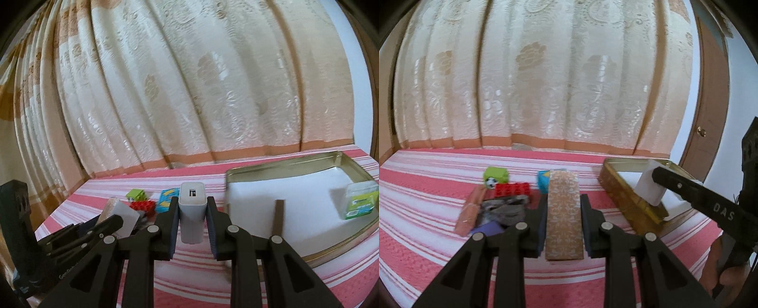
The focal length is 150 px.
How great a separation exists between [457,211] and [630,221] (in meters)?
0.284

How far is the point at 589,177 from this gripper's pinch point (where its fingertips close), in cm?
21.2

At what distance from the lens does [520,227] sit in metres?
0.076

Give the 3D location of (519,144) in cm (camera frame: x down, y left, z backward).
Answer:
(-5.2, 13.4, -41.9)

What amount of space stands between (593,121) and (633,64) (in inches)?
9.48

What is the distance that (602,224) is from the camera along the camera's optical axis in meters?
0.078

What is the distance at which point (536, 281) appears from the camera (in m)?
0.117

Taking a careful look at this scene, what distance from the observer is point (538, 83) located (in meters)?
0.325

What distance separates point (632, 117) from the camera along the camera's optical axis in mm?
430

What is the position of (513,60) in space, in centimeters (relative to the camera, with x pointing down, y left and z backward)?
(-27.7, 13.9, -30.6)

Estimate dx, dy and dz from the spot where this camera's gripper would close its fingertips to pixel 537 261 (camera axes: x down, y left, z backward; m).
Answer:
(0.084, 0.032, -0.010)

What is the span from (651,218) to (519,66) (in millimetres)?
442

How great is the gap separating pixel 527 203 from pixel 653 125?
0.486 metres

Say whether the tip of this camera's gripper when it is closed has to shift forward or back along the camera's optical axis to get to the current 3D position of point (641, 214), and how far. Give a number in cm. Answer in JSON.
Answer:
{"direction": "forward", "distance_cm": 6.0}

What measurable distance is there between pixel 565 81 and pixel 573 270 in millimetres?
383

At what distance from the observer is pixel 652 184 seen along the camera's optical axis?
0.480 ft

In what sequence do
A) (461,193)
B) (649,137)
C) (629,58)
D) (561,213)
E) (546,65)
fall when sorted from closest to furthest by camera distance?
(561,213), (461,193), (546,65), (629,58), (649,137)

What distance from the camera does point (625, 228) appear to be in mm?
204

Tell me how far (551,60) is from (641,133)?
15.31 inches

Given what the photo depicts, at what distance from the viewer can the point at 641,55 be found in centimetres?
31.7

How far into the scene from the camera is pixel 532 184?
0.277 m

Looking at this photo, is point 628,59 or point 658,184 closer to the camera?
point 658,184

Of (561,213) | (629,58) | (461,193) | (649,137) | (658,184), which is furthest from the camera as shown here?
(649,137)

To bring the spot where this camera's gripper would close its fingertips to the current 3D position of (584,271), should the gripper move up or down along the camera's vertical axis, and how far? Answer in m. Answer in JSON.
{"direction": "down", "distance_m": 0.096}

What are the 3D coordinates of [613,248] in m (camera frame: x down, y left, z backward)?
(0.043, -0.024, -0.060)

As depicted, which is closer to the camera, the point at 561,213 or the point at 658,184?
the point at 561,213

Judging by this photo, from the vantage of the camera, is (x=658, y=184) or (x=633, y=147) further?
(x=633, y=147)
